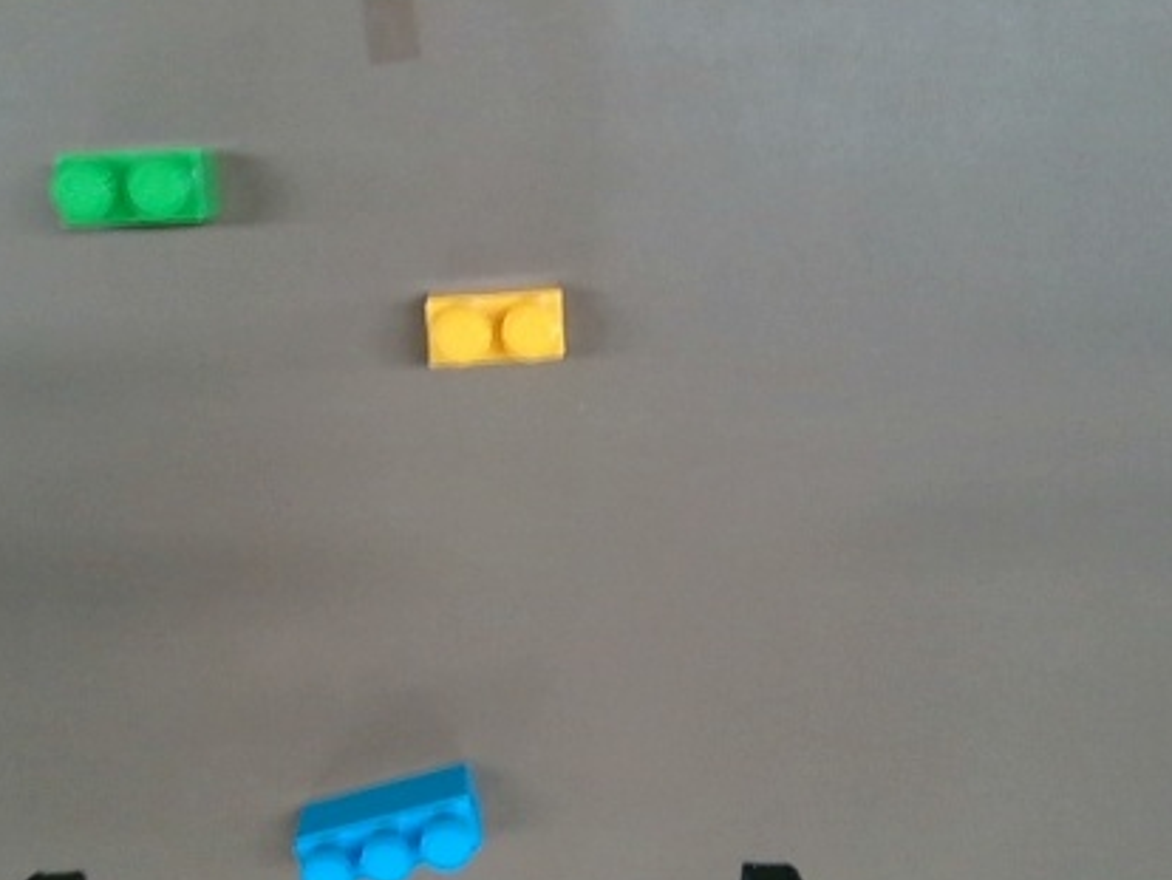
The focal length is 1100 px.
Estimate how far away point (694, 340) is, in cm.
54.5
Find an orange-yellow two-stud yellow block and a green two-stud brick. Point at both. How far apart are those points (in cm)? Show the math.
Orange-yellow two-stud yellow block: at (471, 326), depth ~ 49.4 cm
Green two-stud brick: at (106, 190), depth ~ 46.5 cm
Difference across the image ~ 16.4 cm
Depth difference = 49.4 - 46.5 = 2.9 cm
Total distance = sqrt(difference across the image**2 + depth difference**2) = sqrt(16.4**2 + 2.9**2) = 16.7 cm
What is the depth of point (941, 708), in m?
0.605
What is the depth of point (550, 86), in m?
0.510
